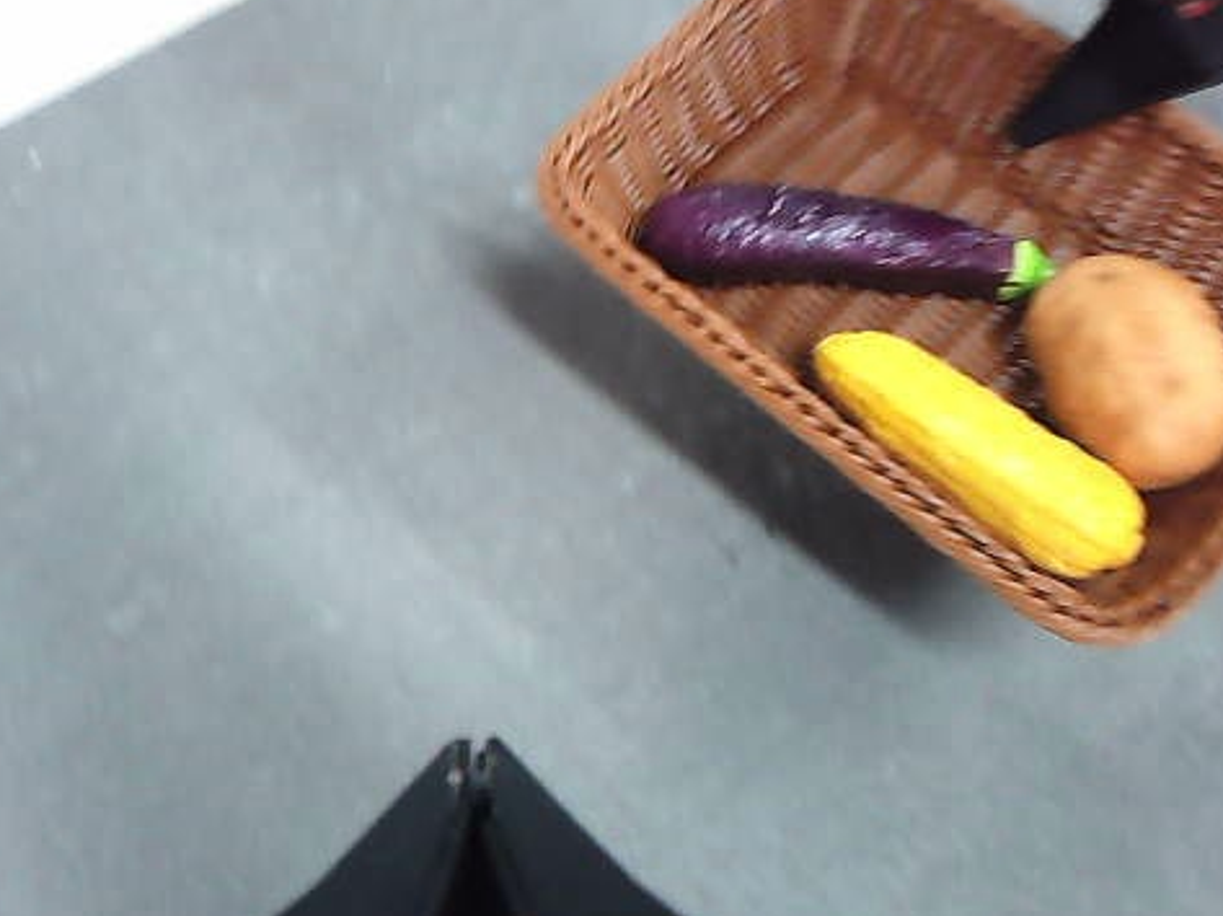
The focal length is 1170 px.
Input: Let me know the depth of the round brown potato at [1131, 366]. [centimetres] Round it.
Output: 45cm.
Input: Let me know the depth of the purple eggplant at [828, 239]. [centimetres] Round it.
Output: 52cm.
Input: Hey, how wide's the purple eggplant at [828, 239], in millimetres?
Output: 41mm.
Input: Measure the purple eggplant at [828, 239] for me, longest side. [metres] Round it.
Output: 0.16m.
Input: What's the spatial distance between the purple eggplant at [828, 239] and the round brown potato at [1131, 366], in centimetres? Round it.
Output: 13cm.
